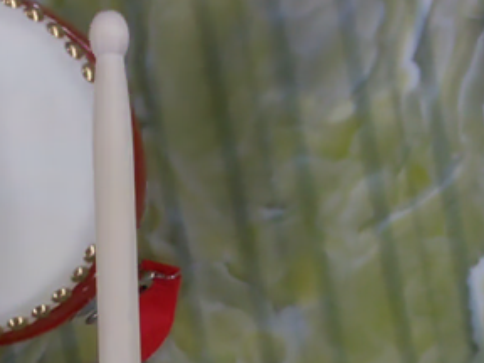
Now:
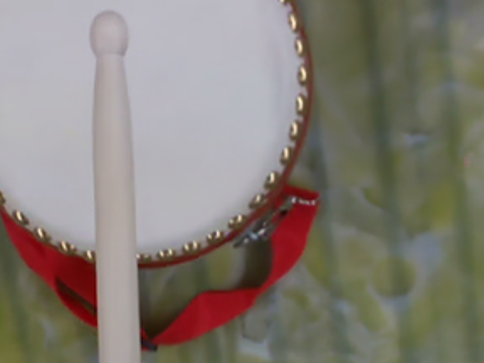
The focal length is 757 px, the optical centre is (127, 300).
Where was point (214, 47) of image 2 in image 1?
[21, 123]
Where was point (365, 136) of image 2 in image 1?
[224, 211]
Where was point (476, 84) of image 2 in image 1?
[329, 158]
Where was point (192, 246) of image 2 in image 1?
[14, 319]
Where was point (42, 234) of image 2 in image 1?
out of view
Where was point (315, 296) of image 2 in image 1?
out of view
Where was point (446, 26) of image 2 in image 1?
[294, 102]
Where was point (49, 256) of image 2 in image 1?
out of view
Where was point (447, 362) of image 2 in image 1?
out of view
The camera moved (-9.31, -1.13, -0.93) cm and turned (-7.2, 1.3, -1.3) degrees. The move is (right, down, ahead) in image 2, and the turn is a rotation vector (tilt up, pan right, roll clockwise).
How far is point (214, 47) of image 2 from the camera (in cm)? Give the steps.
Match in image 1: (21, 123)
Lens distortion: small
Corrected for the turn = (21, 123) rotated by (7.2, -1.3, 1.3) degrees = (4, 16)
Parallax in x = 4 - 214 = -210 px
Pixels from centre = 4 - 127 = -123 px
Depth = (focal length × move right - pixels from centre × move ahead) / parallax = (757 × (-9.31) - (-123) × (-0.93)) / (-210) = (-7047.67 - 114.39) / (-210) = -7162.06 / (-210) = 34.1 cm
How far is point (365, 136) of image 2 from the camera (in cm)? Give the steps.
Match in image 1: (224, 211)
Lens distortion: small
Corrected for the turn = (224, 211) rotated by (7.2, -1.3, 1.3) degrees = (212, 115)
Parallax in x = 212 - 365 = -153 px
Pixels from centre = 212 - 127 = 85 px
Depth = (focal length × move right - pixels from centre × move ahead) / parallax = (757 × (-9.31) - 85 × (-0.93)) / (-153) = (-7047.67 - (-79.05)) / (-153) = -6968.62 / (-153) = 45.5 cm
